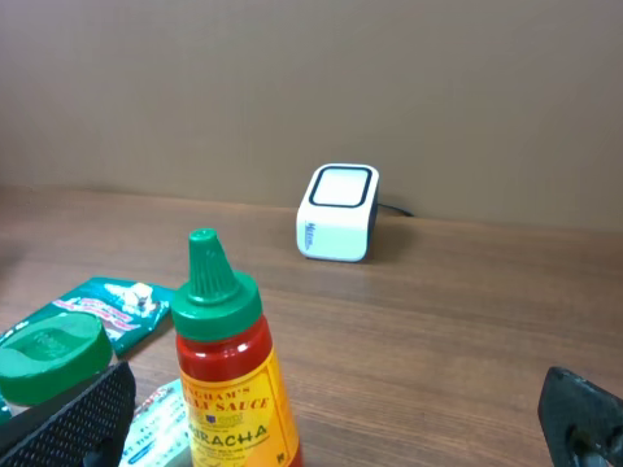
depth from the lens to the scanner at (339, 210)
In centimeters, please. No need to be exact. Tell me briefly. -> The scanner at (339, 210) is at a depth of 51 cm.
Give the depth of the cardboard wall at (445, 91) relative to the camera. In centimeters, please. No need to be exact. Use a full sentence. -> Along the camera's viewing axis, the cardboard wall at (445, 91) is 55 cm out.
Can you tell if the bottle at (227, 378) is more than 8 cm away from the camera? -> Yes
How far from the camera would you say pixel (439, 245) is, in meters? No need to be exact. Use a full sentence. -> The estimated depth of pixel (439, 245) from the camera is 0.55 m.
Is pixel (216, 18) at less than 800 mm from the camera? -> Yes
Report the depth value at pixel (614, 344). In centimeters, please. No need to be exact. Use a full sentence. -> In this image, the depth of pixel (614, 344) is roughly 36 cm.
